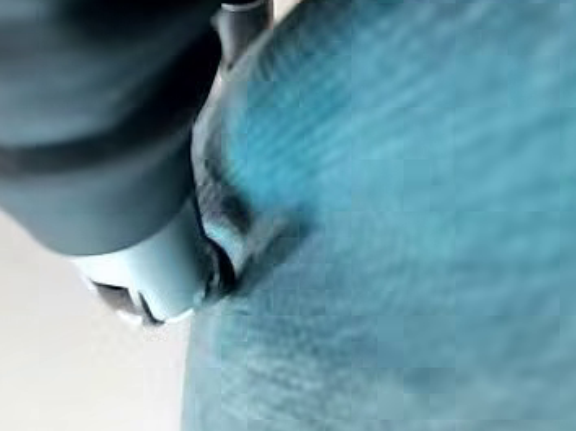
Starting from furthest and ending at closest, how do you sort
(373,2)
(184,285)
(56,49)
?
(184,285), (373,2), (56,49)

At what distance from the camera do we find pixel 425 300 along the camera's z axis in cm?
7.8

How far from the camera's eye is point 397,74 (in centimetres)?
7.5

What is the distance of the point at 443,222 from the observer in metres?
0.07

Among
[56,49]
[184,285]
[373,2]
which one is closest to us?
[56,49]

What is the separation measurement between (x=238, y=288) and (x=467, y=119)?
0.192 ft

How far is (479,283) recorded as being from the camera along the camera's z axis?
0.07 meters

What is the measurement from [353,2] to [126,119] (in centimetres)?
3.9

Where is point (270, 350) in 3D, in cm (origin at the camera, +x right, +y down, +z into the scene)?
(-0.3, 2.6, 10.0)

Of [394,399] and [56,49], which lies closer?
[56,49]

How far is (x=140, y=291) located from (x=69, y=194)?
0.100ft

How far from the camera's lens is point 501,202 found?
0.220 ft

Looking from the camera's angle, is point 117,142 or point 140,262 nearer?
point 117,142

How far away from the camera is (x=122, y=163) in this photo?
0.235 ft

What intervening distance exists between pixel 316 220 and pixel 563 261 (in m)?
0.04

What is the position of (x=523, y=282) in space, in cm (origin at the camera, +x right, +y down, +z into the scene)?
(2.8, 0.8, 6.6)

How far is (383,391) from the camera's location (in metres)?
0.08

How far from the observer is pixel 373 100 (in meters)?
0.08

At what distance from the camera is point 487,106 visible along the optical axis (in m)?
0.07

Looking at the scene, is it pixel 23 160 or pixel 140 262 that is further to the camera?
pixel 140 262

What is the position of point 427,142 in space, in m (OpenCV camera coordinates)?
(0.019, -0.010, 0.074)

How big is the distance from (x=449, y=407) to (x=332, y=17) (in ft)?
0.20

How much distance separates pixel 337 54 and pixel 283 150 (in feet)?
0.07
